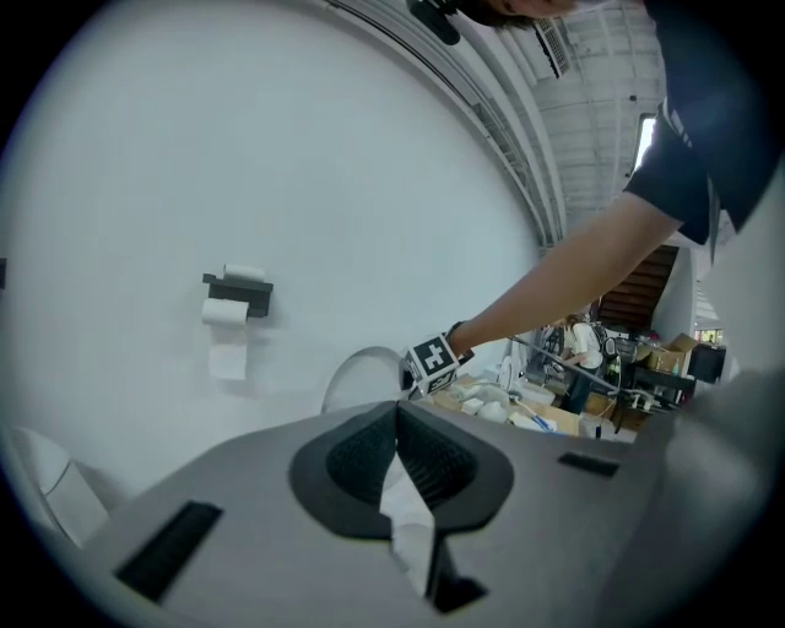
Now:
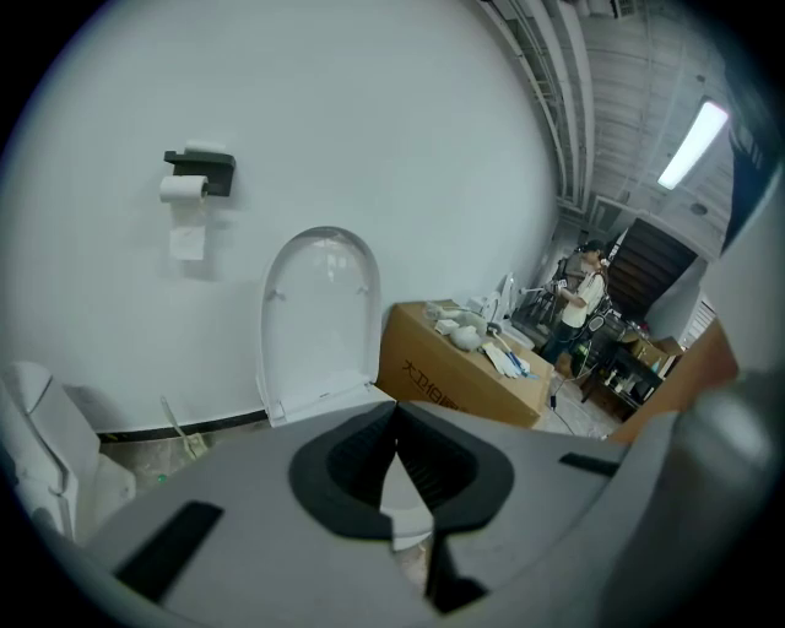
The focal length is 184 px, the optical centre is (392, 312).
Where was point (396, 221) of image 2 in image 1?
[413, 319]
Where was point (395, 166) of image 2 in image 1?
[407, 272]
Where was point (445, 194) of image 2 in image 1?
[449, 284]
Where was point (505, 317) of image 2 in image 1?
[520, 374]
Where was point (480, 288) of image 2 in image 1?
[491, 356]
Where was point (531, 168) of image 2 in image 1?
[512, 234]
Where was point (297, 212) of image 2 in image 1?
[331, 327]
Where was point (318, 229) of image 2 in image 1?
[362, 351]
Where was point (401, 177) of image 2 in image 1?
[413, 280]
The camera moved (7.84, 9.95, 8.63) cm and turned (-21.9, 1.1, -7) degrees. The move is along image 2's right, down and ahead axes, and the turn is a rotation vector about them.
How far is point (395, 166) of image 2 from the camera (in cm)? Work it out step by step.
Same point in image 1: (407, 272)
Lens distortion: too large to triangulate
Depth: about 58.4 cm
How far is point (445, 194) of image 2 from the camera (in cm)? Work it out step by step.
Same point in image 1: (449, 284)
Lens distortion: too large to triangulate
Depth: about 79.9 cm
